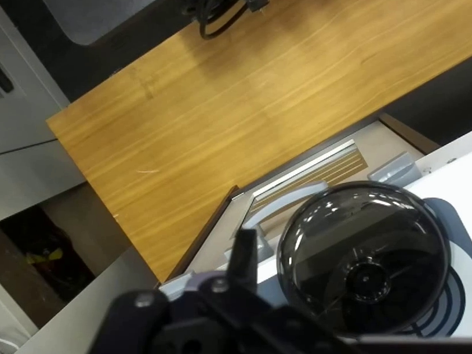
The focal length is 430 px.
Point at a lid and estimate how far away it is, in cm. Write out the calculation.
Location: (365, 243)
Edge pixels: (296, 212), (434, 301)
Apparent size = sqrt((434 - 296)**2 + (301 - 212)**2) = 164 px
Physical size ~ 12.1 cm
Distance = focal length * physical size / apparent size = 430 * 12.1 / 164 = 31.7 cm
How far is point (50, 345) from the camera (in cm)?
71.2
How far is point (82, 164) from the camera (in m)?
0.85
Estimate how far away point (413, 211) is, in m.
0.29
